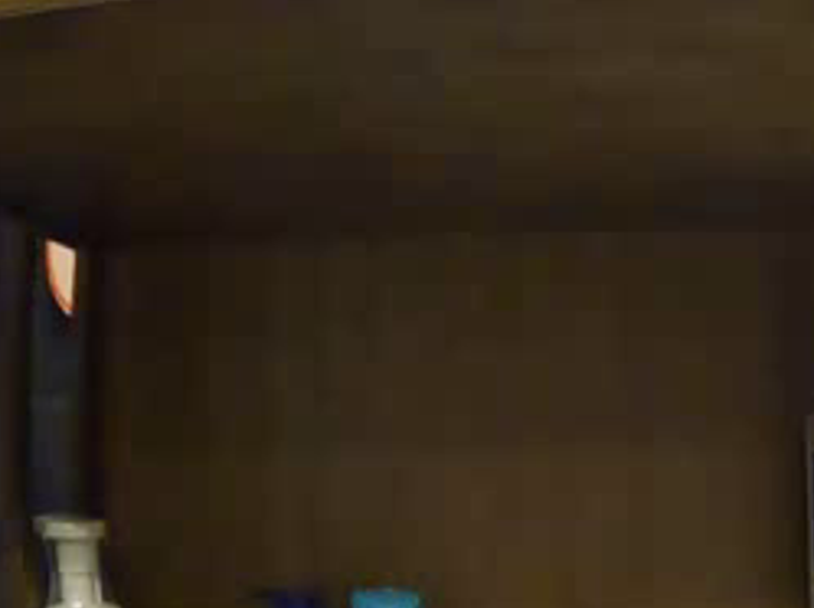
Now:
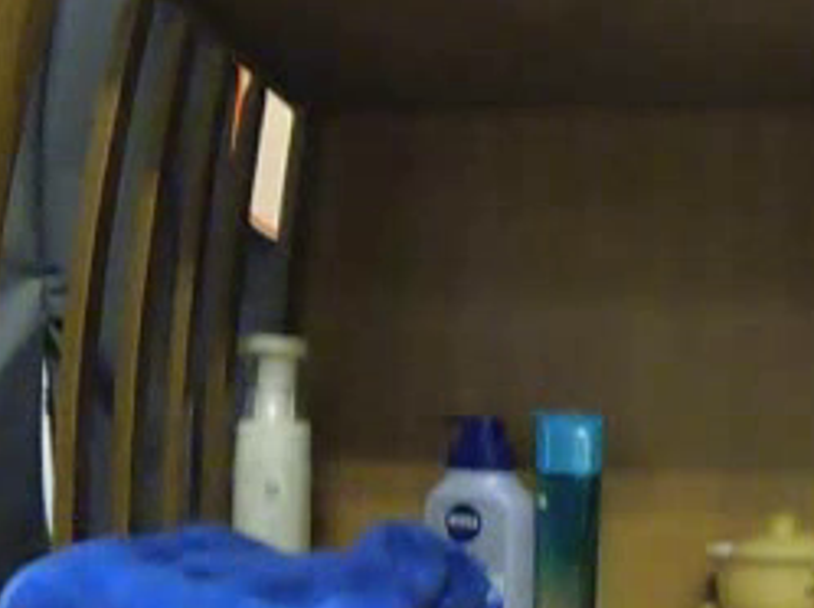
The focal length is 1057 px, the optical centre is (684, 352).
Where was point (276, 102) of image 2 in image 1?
[53, 248]
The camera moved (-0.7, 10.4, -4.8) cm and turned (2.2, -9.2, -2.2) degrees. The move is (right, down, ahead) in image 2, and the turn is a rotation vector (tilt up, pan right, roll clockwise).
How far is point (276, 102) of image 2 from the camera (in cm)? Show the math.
Match in image 1: (53, 248)
Lens distortion: too large to triangulate
Depth by eye ≈ 55.9 cm
